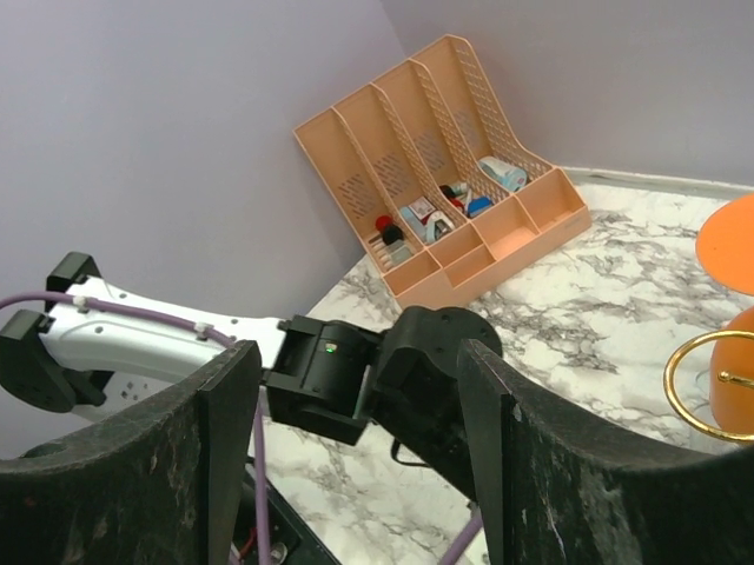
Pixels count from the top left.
Tell me whether the jaws would still fall short of the gold spiral at x=725, y=377 once pushed 0.037 m along their axis. Return JSON.
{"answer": true}

To grab the gold spiral at x=725, y=377, do I steer left or right? Return JSON.
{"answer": "right"}

